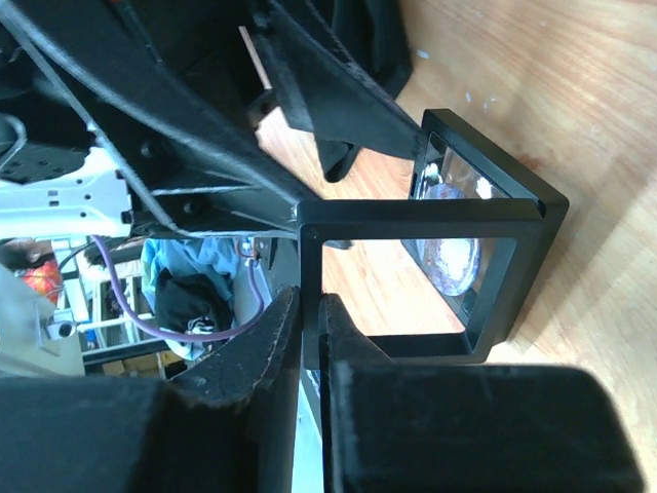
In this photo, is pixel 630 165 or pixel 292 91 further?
pixel 292 91

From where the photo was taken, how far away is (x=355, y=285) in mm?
302

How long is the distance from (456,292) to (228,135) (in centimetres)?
9.9

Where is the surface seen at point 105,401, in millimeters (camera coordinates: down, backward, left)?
(12, -33, 17)

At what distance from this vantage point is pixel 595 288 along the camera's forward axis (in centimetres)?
13.2

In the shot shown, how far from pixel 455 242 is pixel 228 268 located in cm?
61.2

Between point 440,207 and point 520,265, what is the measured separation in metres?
0.033

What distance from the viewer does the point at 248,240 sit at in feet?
2.044

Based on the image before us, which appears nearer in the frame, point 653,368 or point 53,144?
point 653,368

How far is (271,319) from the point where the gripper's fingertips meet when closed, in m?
0.038

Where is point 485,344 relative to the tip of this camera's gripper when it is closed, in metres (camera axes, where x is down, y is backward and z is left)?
(0.018, -0.009, -0.062)

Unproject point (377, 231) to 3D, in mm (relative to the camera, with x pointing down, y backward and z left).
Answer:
(-4, -120, -13)

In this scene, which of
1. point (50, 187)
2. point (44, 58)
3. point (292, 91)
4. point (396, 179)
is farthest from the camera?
point (50, 187)

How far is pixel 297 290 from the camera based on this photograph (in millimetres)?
140

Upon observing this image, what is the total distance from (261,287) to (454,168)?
1.447ft

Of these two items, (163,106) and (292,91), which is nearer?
(163,106)

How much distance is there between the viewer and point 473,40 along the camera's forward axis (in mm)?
166

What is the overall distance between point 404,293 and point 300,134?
186 millimetres

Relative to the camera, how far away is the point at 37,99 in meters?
0.234

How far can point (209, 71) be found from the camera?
17.7cm

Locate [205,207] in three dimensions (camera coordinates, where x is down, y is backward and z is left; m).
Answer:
(-0.016, -0.181, 0.050)

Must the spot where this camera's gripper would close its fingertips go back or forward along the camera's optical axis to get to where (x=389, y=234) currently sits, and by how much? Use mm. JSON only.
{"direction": "back", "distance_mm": 29}

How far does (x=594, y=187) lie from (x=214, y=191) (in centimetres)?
12.3

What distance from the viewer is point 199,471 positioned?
0.048 meters

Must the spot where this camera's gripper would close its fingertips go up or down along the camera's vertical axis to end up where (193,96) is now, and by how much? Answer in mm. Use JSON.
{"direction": "up", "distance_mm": 67}

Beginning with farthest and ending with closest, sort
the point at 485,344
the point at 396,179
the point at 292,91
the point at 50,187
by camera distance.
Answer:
the point at 50,187 → the point at 396,179 → the point at 292,91 → the point at 485,344

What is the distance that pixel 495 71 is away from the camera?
0.158 metres
